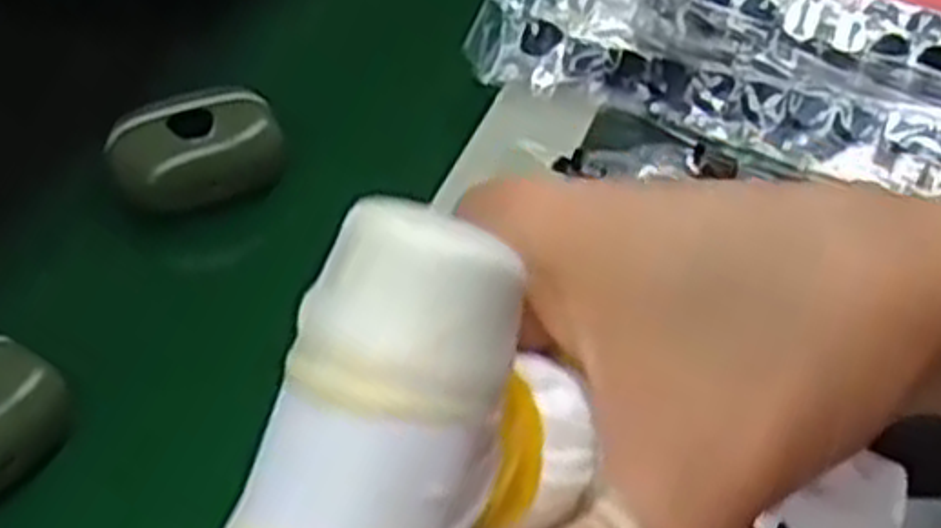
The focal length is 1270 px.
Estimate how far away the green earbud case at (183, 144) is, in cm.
45.1
